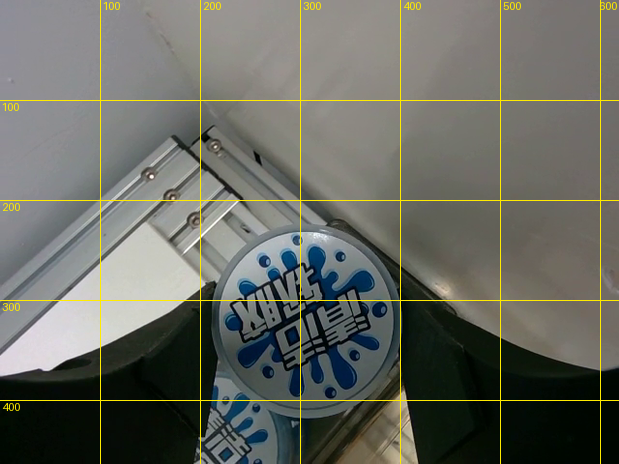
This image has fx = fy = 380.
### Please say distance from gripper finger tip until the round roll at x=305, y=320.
0.03 m

